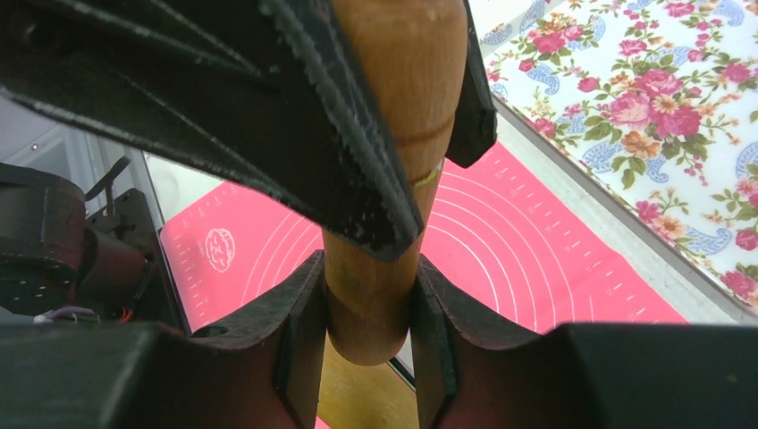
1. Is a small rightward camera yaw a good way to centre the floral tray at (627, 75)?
yes
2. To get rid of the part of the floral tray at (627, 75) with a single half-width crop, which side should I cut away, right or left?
right
